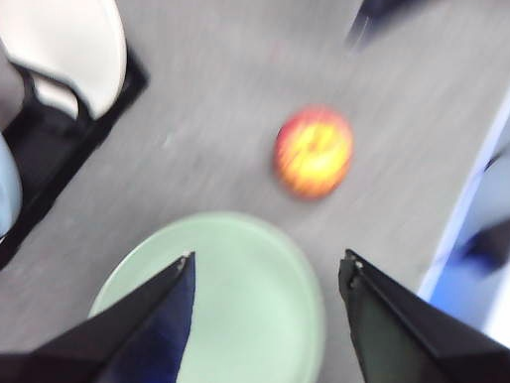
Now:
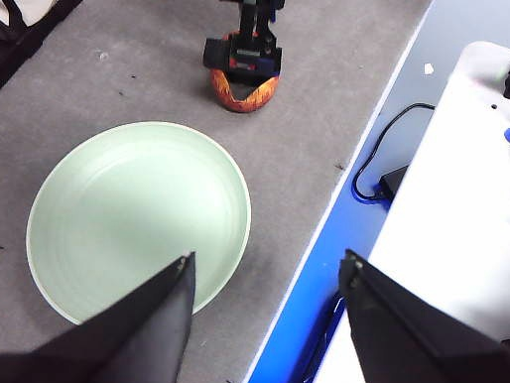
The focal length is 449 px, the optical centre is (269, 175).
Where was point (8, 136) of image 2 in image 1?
[75, 230]
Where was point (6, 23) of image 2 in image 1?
[74, 118]
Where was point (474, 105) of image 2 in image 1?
out of view
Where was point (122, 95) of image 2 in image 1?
[187, 182]
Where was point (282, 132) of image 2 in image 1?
[358, 219]
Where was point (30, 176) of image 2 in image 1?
[94, 274]
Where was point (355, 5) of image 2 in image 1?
[438, 65]
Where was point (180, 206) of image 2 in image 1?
[245, 311]
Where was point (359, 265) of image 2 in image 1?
on the gripper
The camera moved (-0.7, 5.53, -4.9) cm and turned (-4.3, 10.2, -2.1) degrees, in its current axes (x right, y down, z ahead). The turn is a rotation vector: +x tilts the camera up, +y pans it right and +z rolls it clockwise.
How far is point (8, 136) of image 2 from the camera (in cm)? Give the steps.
In image 1: (75, 230)
Lens distortion: small
Corrected for the turn = (75, 230) rotated by (4.3, -10.2, 2.1) degrees = (-29, 190)
Disparity in y = 190 − 136 = 54 px
Pixels from centre = 190 − 175 = 15 px
Depth = (focal length × move down − pixels from centre × move ahead) ÷ disparity = (449 × 5.53 − 15 × (-4.9)) ÷ 54 = (2482.97 − (-73.5)) ÷ 54 = 2556.47 ÷ 54 = 47.3 cm
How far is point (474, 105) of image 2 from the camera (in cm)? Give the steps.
In image 1: out of view, so can't triangulate
Depth by eye ≈ 47.2 cm
